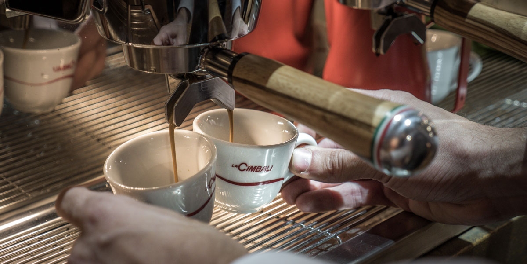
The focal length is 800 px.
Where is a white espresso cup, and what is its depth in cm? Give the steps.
Position in the image: (250, 155)
Edge pixels: (247, 109), (253, 211)
Size in pixels = sqrt((253 - 247)^2 + (211 - 109)^2) = 102 px
Real size ≈ 6.0 cm
Depth = focal length * real size / size in pixels = 800 * 6.0 / 102 = 47.1 cm
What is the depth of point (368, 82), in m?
0.58
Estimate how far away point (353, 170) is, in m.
0.46
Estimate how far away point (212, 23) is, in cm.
38.5
